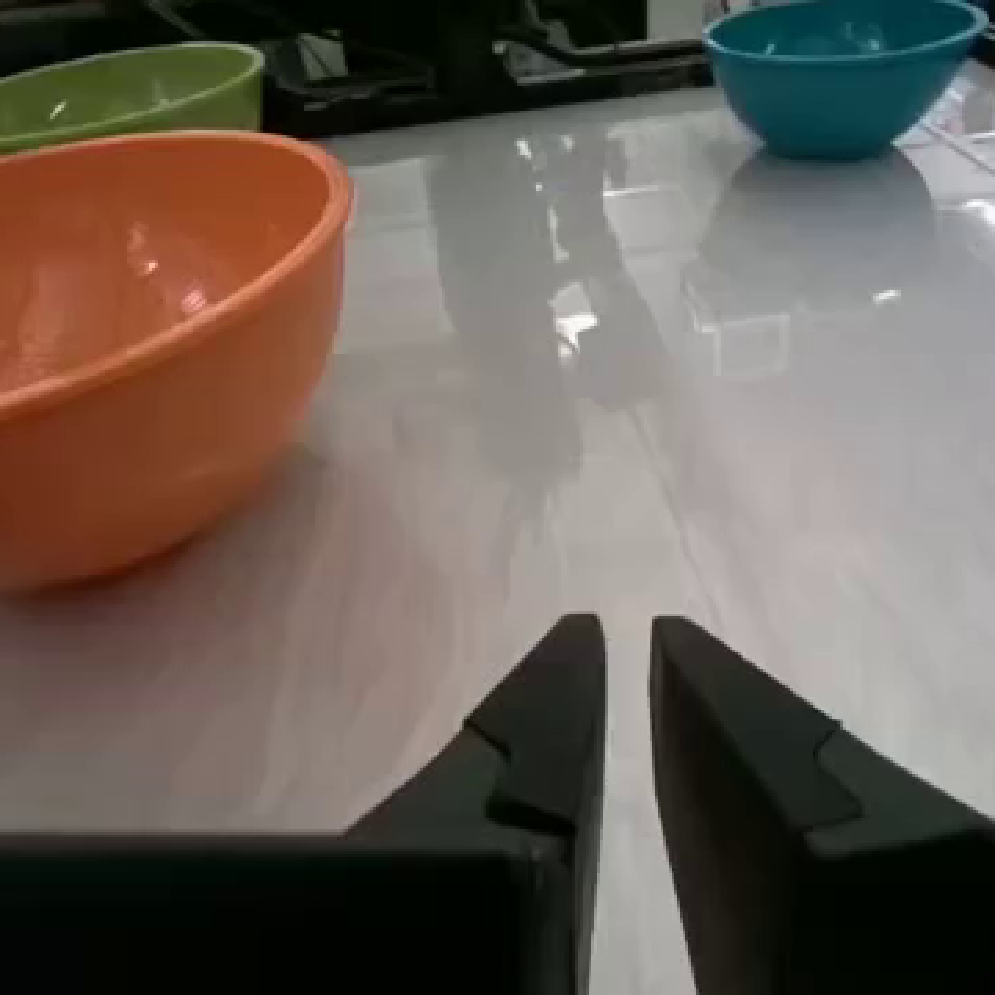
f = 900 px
Query: Where does the orange bowl at pixel (6, 355) sit, left or right, with respect to the gripper?
Result: left
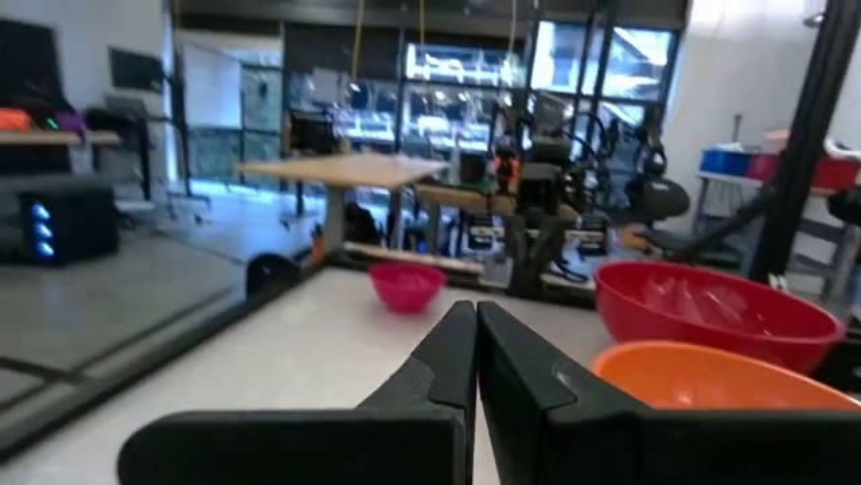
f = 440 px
Query: Where does the orange bowl at pixel (680, 376) sit, left or right, with respect to the gripper?
Result: right
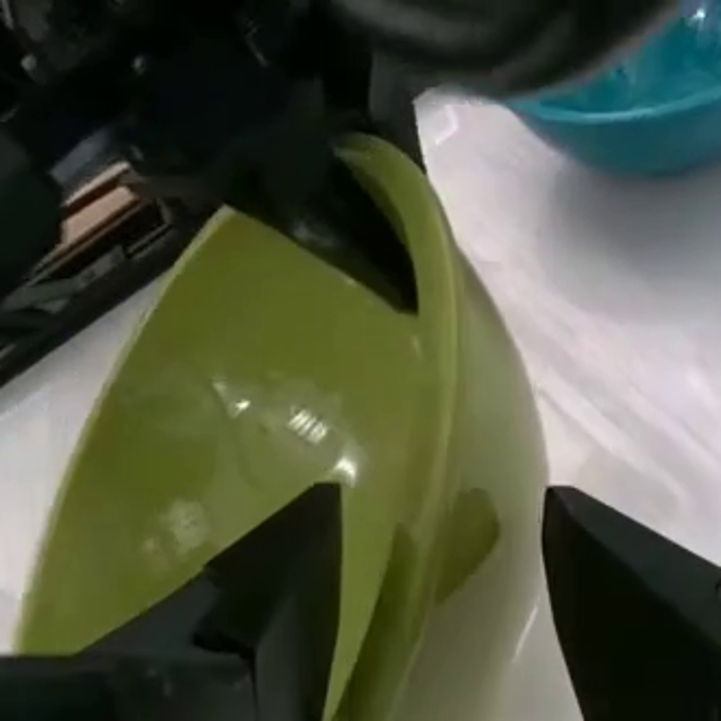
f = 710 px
Query: Where does the teal bowl at pixel (654, 118) sit, left or right, with respect to the gripper?
Result: right
